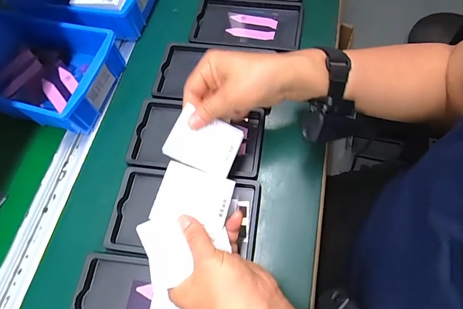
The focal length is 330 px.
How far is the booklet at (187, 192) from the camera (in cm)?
31.4
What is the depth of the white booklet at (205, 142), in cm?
33.6
